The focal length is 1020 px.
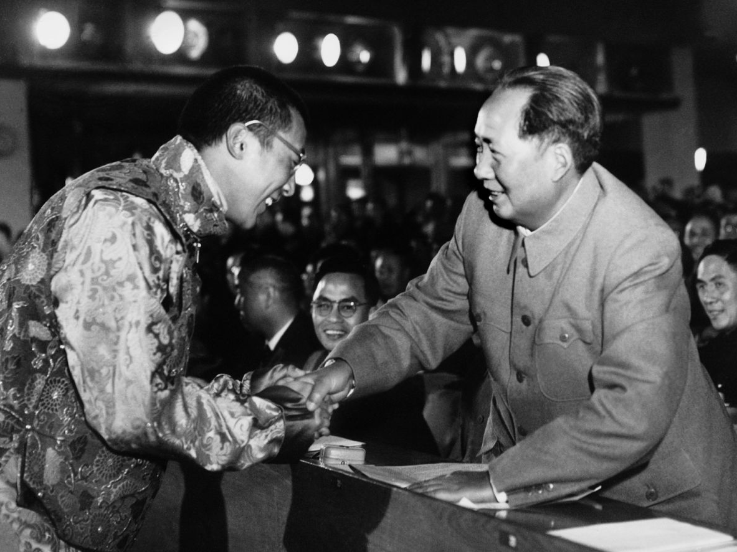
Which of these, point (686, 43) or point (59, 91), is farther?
point (686, 43)

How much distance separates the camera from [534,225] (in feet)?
7.07

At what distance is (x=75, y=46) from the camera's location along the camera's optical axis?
11.1 m

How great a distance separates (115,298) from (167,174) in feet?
1.07

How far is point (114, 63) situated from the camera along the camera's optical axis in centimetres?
1133

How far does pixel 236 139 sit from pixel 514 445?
32.1 inches

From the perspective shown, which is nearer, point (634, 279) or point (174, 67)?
point (634, 279)

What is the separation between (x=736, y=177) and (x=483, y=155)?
16067 millimetres

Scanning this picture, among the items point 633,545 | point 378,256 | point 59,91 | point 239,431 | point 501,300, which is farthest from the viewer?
point 59,91

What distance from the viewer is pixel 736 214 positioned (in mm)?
8566

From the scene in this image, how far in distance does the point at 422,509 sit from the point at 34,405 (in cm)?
74

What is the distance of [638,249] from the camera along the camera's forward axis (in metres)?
1.93

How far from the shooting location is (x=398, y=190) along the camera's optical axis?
15193 mm

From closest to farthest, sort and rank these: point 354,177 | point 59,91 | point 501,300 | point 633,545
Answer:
point 633,545 < point 501,300 < point 59,91 < point 354,177

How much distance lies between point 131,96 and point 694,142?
9.36 meters

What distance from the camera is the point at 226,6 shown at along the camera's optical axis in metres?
11.8

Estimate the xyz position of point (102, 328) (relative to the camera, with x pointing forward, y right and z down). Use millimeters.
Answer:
(1728, -452, 90)

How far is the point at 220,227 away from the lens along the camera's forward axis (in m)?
2.01

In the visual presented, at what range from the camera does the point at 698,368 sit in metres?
2.06

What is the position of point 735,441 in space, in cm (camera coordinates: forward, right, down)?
(214, 77, 35)

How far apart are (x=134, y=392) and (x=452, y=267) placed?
0.94 m

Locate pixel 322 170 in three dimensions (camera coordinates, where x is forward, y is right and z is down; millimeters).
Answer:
(14442, -655, -1497)

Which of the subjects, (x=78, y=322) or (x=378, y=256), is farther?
(x=378, y=256)
